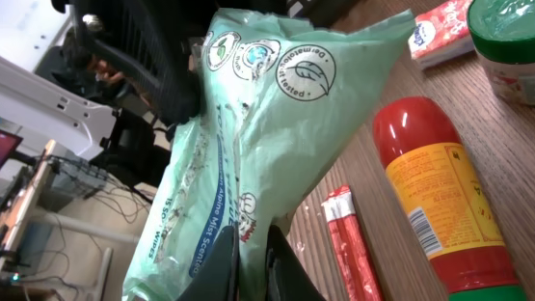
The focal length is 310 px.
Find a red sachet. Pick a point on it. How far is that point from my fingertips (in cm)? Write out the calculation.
Where the fingertips would meet: pixel (252, 241), depth ~ 9.5 cm
Red sachet: pixel (347, 242), depth ~ 28.2 cm
Ahead = object depth - fingertip depth = 28.2 - 9.5 = 18.7 cm
Right of the fingertips ~ 8.6 cm
Down from the fingertips ~ 7.0 cm
Total distance = sqrt(ahead**2 + right**2 + down**2) = sqrt(18.7**2 + 8.6**2 + 7.0**2) = 21.7 cm
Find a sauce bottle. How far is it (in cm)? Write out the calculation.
Position in the image: (440, 205)
Edge pixels: (410, 225), (482, 189)
Size in pixels = sqrt((482 - 410)**2 + (225 - 189)**2) = 80 px
Physical size ~ 5.2 cm
Depth = focal length * physical size / size in pixels = 310 * 5.2 / 80 = 20.1 cm
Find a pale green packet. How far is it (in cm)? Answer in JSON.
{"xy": [256, 117], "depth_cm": 7.6}
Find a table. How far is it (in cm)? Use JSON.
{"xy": [526, 156], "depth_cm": 22.7}
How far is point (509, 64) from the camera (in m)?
0.205
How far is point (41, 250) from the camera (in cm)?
241.9
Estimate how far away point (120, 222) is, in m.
2.326
